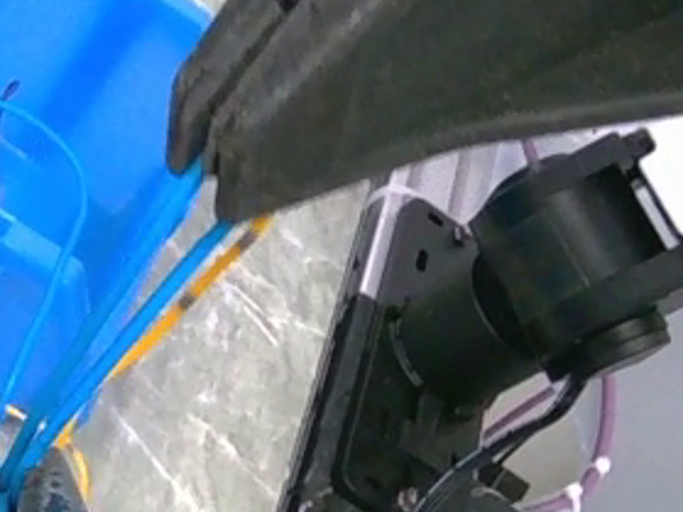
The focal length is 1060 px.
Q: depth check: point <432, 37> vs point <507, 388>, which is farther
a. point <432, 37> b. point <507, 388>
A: b
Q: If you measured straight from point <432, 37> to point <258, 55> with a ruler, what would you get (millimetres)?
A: 16 millimeters
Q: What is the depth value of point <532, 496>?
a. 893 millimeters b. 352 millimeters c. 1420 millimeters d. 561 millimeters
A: d
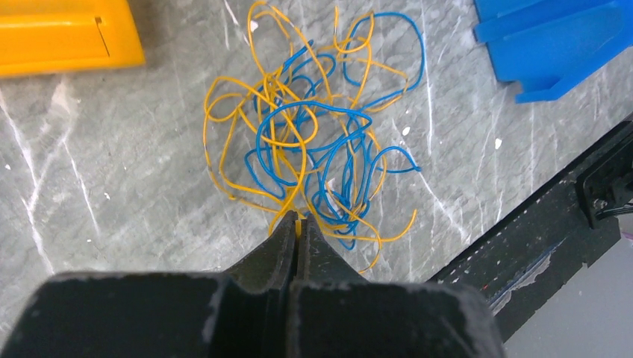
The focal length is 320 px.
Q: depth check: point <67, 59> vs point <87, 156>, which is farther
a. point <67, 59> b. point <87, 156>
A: b
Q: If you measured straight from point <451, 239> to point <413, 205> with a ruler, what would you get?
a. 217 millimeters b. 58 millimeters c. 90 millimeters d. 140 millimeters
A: b
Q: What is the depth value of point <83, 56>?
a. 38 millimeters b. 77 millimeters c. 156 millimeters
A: c
